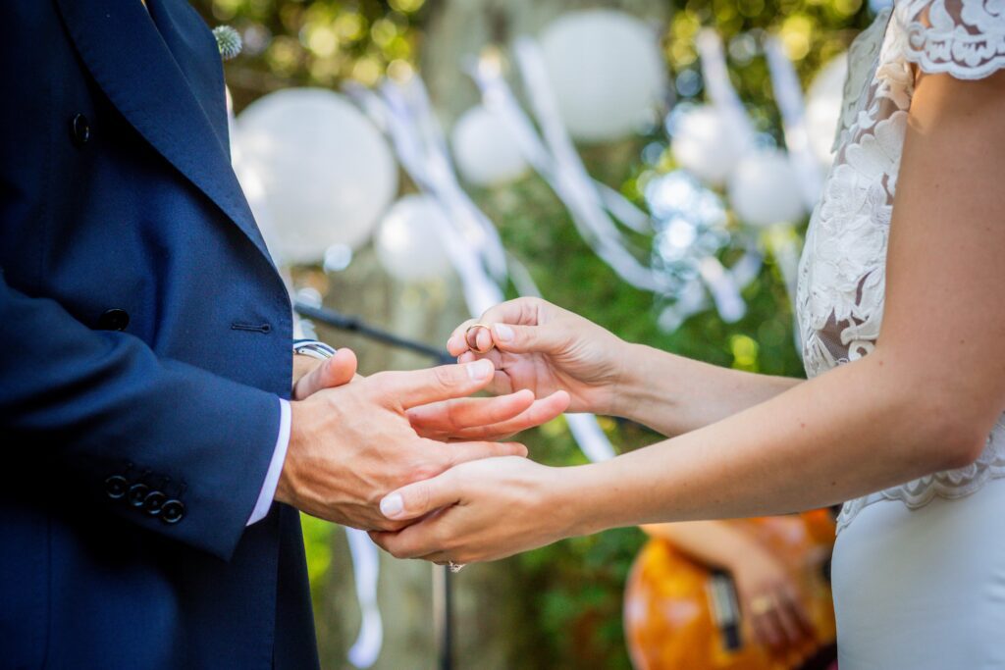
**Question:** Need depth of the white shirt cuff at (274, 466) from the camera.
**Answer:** 98.7 centimeters

